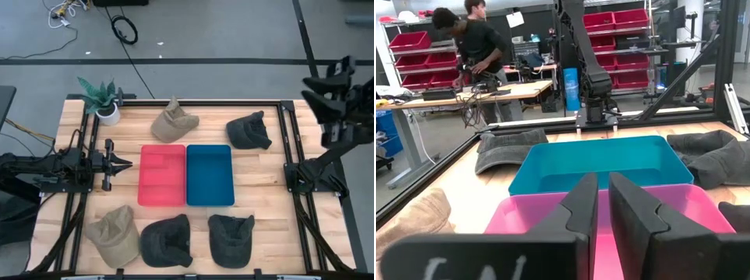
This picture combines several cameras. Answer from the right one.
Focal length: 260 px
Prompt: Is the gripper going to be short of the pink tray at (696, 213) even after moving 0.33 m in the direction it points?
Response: No

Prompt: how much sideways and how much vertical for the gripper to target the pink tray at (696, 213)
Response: Right 0.140 m, down 0.146 m

